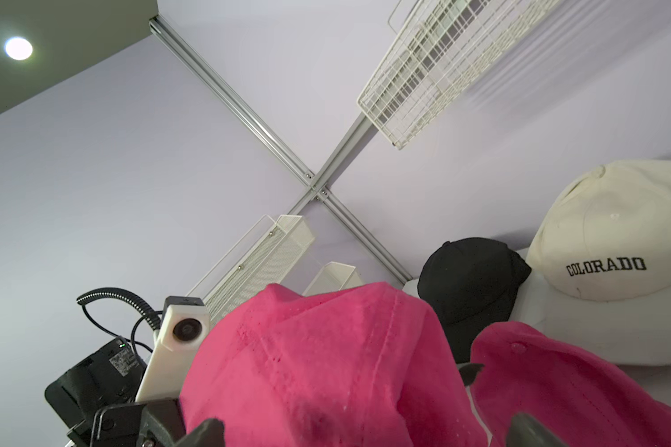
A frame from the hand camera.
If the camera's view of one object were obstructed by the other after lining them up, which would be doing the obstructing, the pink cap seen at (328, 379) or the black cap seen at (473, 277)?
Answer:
the pink cap
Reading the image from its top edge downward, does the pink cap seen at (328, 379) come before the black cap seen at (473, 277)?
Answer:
no
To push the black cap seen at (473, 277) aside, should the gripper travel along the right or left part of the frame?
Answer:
right
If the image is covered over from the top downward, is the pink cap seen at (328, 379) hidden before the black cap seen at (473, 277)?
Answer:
no
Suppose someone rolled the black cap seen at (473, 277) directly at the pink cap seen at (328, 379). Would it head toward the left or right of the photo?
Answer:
left
